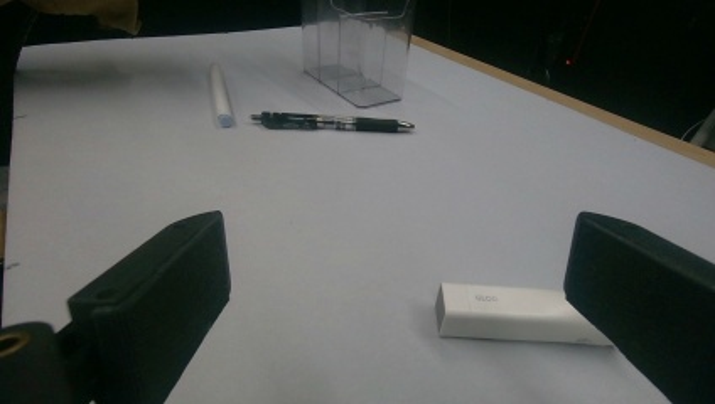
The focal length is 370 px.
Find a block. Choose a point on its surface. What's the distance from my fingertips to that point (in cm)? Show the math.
Where the fingertips would meet: at (386, 223), depth ≈ 11.2 cm
Block: at (506, 310), depth ≈ 16.6 cm
Forward = object depth − fingertip depth = 16.6 − 11.2 = 5.4 cm
Right of the fingertips ≈ 5.9 cm
Down from the fingertips ≈ 4.3 cm
Distance = √(forward² + right² + down²) = √(5.4² + 5.9² + 4.3²) = 9.1 cm
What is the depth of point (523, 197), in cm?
27.4
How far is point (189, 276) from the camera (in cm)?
7.0
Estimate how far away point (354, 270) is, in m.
0.206
